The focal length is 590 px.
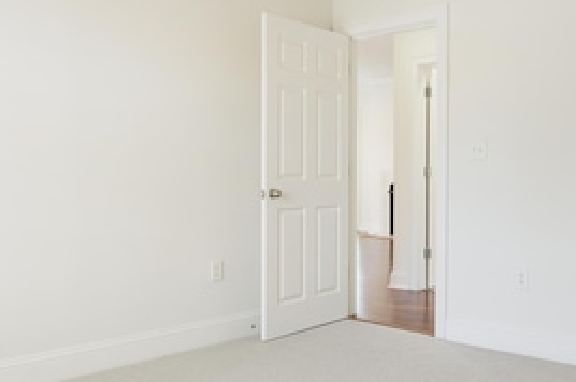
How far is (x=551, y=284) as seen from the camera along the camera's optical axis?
10.4 feet

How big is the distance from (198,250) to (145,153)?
2.21 ft

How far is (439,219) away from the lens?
3.76 metres

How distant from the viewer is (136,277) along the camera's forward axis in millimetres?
3631

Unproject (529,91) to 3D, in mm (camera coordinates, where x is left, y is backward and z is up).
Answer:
(-1432, -3262, 595)

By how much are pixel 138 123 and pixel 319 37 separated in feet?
4.51

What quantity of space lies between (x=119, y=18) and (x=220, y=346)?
2.01 metres

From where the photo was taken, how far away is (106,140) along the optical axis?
351cm

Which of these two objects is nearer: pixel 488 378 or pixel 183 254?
pixel 488 378

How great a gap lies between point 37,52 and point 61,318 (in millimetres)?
1354

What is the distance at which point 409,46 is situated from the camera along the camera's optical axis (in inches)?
218

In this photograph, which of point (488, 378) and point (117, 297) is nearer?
point (488, 378)

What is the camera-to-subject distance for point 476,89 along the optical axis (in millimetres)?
3541

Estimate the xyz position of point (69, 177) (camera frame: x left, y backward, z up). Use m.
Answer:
(1.07, -3.39, 0.07)

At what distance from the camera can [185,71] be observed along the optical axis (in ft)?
12.5

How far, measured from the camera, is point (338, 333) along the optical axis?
4.01m

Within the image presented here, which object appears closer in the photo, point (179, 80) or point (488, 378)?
point (488, 378)

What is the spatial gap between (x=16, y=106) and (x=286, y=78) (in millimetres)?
1531

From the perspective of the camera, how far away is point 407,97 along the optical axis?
18.2ft

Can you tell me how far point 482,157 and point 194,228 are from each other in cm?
183

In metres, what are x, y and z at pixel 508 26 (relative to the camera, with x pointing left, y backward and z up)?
(-1.33, -3.36, 1.00)
